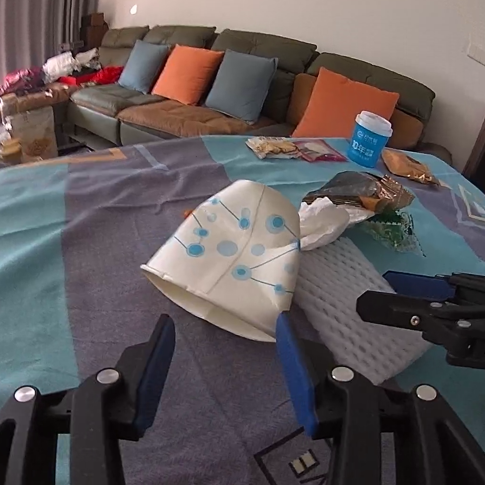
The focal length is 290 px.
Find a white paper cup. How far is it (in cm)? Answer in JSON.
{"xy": [239, 262], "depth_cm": 15.7}
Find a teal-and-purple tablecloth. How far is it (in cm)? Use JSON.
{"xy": [0, 242], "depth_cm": 18.1}
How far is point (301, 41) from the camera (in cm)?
142.5
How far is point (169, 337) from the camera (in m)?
0.107
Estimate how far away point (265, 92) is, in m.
1.420
